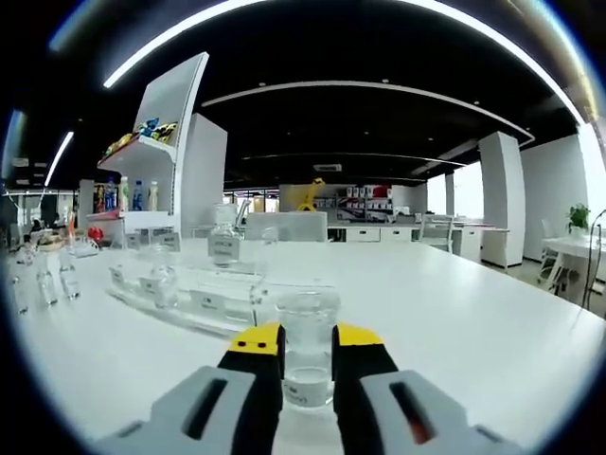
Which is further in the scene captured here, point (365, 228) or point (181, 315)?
point (365, 228)

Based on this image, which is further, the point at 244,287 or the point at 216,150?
the point at 216,150

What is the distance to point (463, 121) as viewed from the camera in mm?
2544

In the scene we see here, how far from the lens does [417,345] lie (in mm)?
169

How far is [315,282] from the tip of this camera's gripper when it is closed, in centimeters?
27.7

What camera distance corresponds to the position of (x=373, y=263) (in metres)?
0.549

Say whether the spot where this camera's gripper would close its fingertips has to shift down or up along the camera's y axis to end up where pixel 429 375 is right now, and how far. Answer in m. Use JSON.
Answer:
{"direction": "down", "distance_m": 0.076}

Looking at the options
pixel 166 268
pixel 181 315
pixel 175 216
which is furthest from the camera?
pixel 175 216

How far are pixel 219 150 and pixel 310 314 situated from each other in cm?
382.5

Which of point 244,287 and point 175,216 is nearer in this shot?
point 244,287

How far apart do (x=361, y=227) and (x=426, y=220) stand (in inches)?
31.77

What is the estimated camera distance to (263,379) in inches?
2.19

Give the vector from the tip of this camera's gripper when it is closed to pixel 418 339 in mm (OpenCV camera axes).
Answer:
(111, 72, 51)

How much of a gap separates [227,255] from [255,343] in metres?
0.184

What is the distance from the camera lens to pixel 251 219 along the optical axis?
1.109 metres

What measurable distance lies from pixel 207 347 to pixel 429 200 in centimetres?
599.2

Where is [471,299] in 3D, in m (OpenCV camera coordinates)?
(0.279, 0.123, 0.248)

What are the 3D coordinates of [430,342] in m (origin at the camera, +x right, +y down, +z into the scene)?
(0.134, 0.129, 0.168)

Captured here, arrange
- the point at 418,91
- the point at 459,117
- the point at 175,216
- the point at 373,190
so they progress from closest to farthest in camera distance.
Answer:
the point at 175,216 → the point at 418,91 → the point at 459,117 → the point at 373,190

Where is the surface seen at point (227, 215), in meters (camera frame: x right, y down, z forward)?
(-0.119, -0.018, 0.268)

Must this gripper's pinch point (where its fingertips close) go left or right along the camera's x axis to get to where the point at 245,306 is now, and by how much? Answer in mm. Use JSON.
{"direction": "left", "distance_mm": 84}

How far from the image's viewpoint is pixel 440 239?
6.702 ft

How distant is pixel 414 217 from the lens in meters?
3.836

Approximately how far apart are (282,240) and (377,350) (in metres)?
1.036

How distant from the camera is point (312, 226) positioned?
1.074m

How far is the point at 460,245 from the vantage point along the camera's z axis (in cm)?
207.6

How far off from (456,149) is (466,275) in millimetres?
5061
